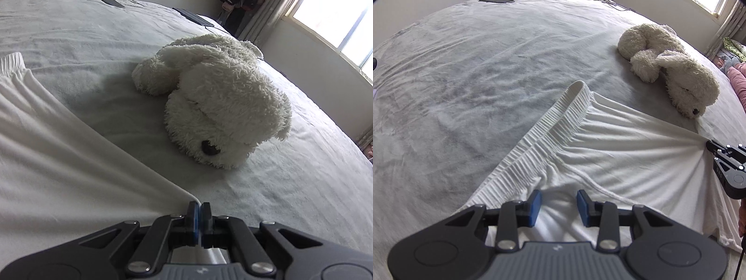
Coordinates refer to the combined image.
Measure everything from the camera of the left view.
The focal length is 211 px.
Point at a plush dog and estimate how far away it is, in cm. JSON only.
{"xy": [218, 104], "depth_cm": 19.4}
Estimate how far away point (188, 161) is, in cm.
22.2
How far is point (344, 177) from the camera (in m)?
0.467
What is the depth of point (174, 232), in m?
0.090
